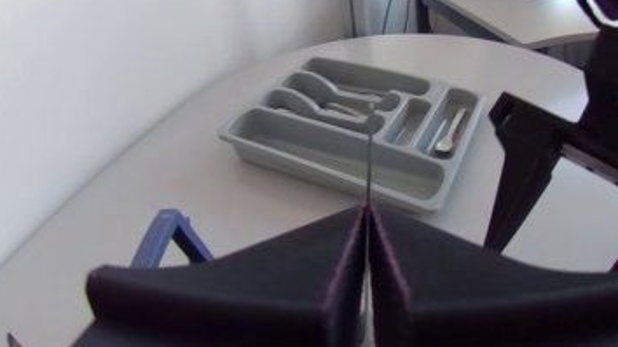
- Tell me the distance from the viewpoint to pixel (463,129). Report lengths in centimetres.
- 60.0 cm
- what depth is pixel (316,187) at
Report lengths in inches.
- 22.8 in
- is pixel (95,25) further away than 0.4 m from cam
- yes
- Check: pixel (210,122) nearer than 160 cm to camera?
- yes
